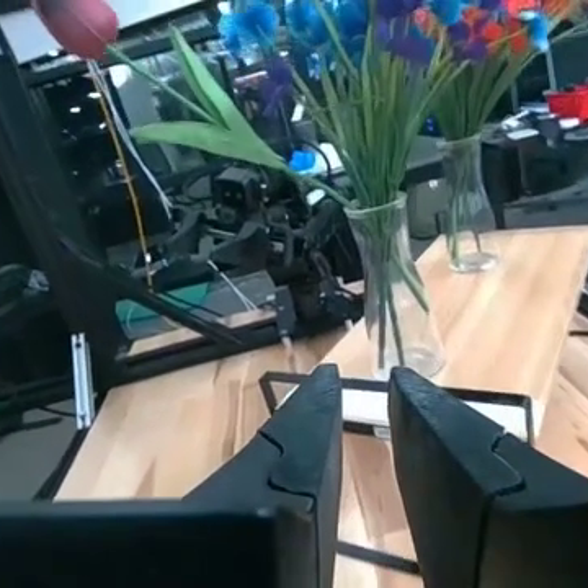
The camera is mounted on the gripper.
Query: Determine if the vases at pixel (386, 302) is positioned left of the end effector.
Result: no
Query: Would the vases at pixel (386, 302) remain out ahead of the end effector after it moves 50 cm forward?
Result: no
